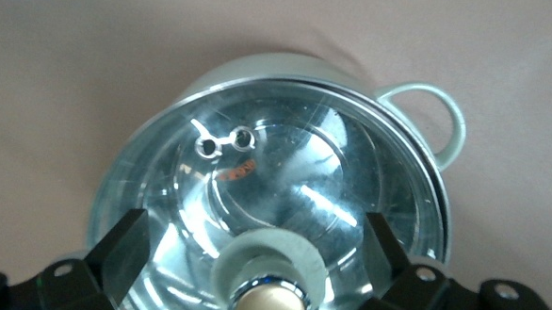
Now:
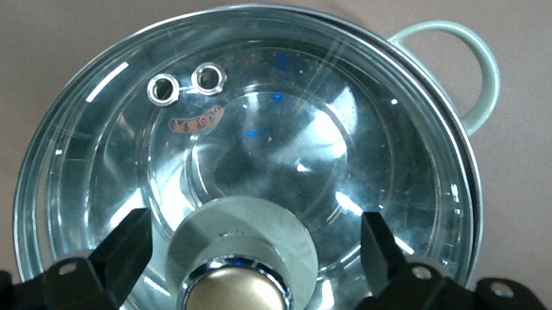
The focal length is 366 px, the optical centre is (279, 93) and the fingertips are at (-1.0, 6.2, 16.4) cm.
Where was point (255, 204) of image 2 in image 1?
[279, 234]
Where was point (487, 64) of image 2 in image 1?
[457, 118]
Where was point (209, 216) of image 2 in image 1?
[247, 244]
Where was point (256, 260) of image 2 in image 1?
[283, 277]
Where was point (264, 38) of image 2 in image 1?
[277, 93]
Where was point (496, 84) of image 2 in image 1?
[463, 131]
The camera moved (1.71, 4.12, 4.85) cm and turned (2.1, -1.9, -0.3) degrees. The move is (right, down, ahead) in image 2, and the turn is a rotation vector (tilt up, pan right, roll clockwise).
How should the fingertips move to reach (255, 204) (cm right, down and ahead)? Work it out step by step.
In image 1: (279, 234)
Lens distortion: small
With the camera's turn undone = (279, 234) rotated by (-2.1, 1.9, 0.3) degrees = (290, 250)
Parallax in y = 250 − 204 = 46 px
Pixels from centre = 250 − 93 = 157 px
Depth = (focal length × move down − pixels from centre × move ahead) / parallax = (366 × 4.12 − 157 × 4.85) / 46 = (1507.92 − 761.45) / 46 = 746.47 / 46 = 16.2 cm
Right of the camera = (x − centre x) × depth / focal length = (255 − 279) × 16.2 / 366 = -1.1 cm
Down from the camera = (y − centre y) × depth / focal length = (204 − 93) × 16.2 / 366 = 4.9 cm
Offset = (right, down, depth) − fingertips = (-1.1, 4.9, 16.2) − (-1.0, 6.2, 16.4) = (-0.1, -1.3, -0.2) cm
Would closing now pinch that exact spot? maybe
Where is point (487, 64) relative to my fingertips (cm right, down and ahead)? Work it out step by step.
In image 1: (457, 118)
Lens distortion: small
With the camera's turn undone = (457, 118) rotated by (-2.1, 1.9, 0.3) degrees = (473, 133)
Parallax in y = 133 − 64 = 69 px
Pixels from centre = 133 − 93 = 40 px
Depth = (focal length × move down − pixels from centre × move ahead) / parallax = (366 × 4.12 − 40 × 4.85) / 69 = (1507.92 − 194) / 69 = 1313.92 / 69 = 19.0 cm
Right of the camera = (x − centre x) × depth / focal length = (487 − 279) × 19.0 / 366 = 10.8 cm
Down from the camera = (y − centre y) × depth / focal length = (64 − 93) × 19.0 / 366 = -1.5 cm
Offset = (right, down, depth) − fingertips = (10.8, -1.5, 19.0) − (-1.0, 6.2, 16.4) = (11.8, -7.7, 2.6) cm
Would closing now pinch that exact spot? no
